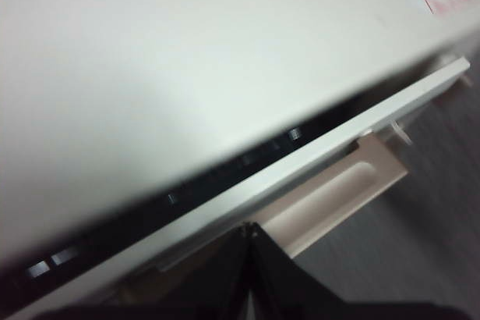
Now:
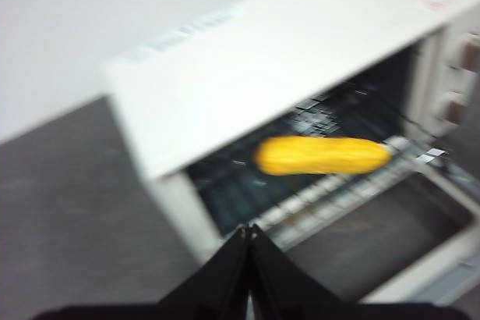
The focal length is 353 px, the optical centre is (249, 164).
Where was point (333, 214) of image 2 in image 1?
hidden
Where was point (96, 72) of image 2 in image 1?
out of view
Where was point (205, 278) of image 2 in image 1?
on the gripper
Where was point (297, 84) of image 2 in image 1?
[220, 104]
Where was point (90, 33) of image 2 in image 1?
out of view
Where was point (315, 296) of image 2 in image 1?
on the gripper
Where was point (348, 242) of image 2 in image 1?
hidden
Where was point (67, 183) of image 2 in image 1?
out of view
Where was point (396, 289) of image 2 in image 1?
out of view
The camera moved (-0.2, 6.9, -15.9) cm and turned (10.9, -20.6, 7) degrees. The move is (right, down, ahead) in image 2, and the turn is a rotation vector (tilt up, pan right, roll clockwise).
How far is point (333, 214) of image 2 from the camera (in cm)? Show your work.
Same point in image 1: hidden, so can't triangulate
Depth by eye ≈ 43.5 cm
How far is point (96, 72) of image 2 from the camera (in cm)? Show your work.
Same point in image 1: out of view, so can't triangulate
Depth by eye ≈ 70.7 cm
